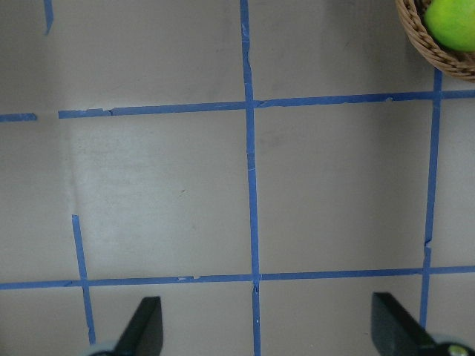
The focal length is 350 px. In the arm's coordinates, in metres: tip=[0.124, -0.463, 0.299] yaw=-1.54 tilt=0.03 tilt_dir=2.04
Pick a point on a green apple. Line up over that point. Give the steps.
Green apple: at (449, 18)
Spot straight below the gripper: (254, 193)
Error right in the picture: about 0.201 m
Error up in the picture: about 0.191 m
Picture right, in the arm's axes = (cos(yaw), sin(yaw)) = (cos(-1.54), sin(-1.54)) = (0.031, -1.000)
Picture up, in the arm's axes = (-sin(yaw), cos(yaw)) = (1.000, 0.031)
Move = error right * picture right + error up * picture up = 0.201 * (0.031, -1.000) + 0.191 * (1.000, 0.031) = (0.197, -0.195) m
Goal = tip + move = (0.124, -0.463) + (0.197, -0.195) = (0.321, -0.658) m
Distance to move = sqrt(0.197^2 + (-0.195)^2) = 0.277 m
Lined up to begin with (within 0.02 m)? 0.277 >= 0.02, so no
